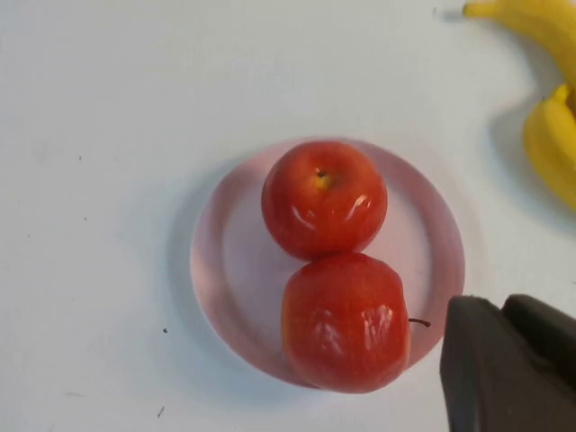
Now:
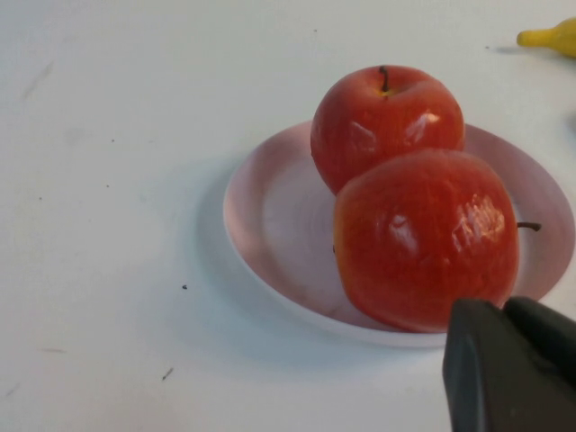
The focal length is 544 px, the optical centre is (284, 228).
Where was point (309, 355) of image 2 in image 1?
[262, 387]
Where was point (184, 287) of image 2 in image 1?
[165, 331]
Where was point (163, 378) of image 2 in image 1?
[158, 415]
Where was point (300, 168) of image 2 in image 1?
[252, 194]
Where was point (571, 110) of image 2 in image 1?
[496, 108]
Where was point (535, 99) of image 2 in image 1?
[467, 93]
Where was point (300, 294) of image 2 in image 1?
[255, 333]
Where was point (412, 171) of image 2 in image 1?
[334, 297]
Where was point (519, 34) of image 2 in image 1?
[465, 5]
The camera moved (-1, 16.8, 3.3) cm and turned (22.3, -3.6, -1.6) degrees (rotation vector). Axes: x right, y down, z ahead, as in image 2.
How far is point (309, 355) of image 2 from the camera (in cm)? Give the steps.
Match in image 1: (262, 387)
Lens distortion: small
With the camera's turn undone = (262, 387) rotated by (-22.3, 3.6, 1.6) degrees = (287, 661)
Disparity in y = 661 - 355 = 306 px
Pixels from centre = 661 - 228 = 433 px
Depth = (focal length * move down - pixels from centre * move ahead) / disparity = (544 * 16.8 - 433 * 3.3) / 306 = (9139.2 - 1428.9) / 306 = 7710.3 / 306 = 25.2 cm
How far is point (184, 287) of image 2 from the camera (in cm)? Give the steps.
Match in image 1: (165, 331)
Lens distortion: small
With the camera's turn undone = (165, 331) rotated by (-22.3, 3.6, 1.6) degrees = (177, 575)
Disparity in y = 575 - 287 = 288 px
Pixels from centre = 575 - 228 = 347 px
Depth = (focal length * move down - pixels from centre * move ahead) / disparity = (544 * 16.8 - 347 * 3.3) / 288 = (9139.2 - 1145.1) / 288 = 7994.1 / 288 = 27.8 cm
